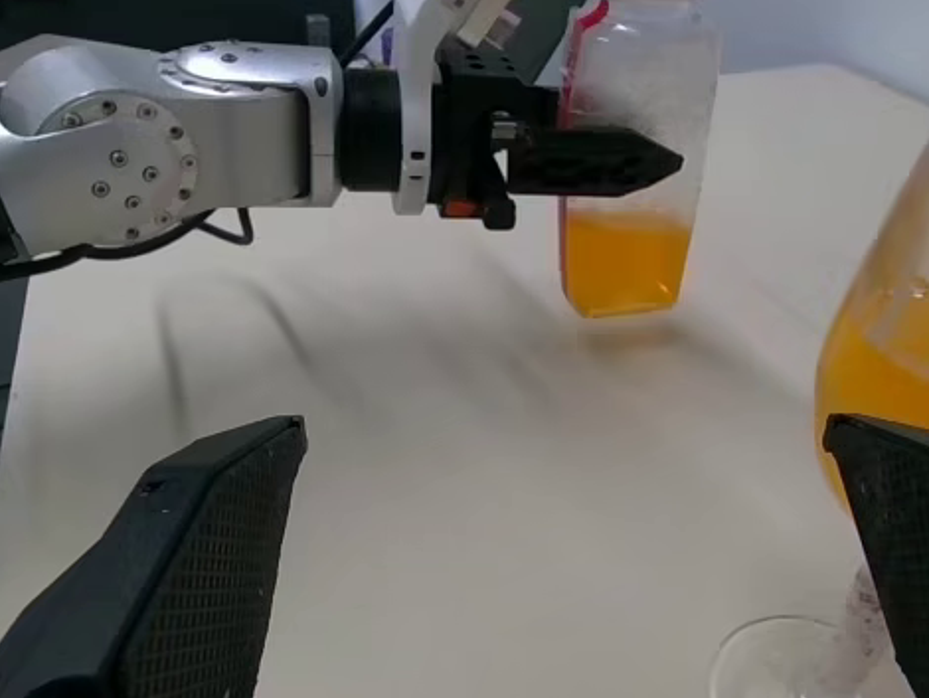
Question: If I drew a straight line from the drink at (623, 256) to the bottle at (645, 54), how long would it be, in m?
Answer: 0.090 metres

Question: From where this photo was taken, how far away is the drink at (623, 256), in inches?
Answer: 14.0 inches

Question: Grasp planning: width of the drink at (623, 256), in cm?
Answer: 5.9 centimetres

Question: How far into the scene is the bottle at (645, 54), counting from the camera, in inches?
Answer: 11.8 inches

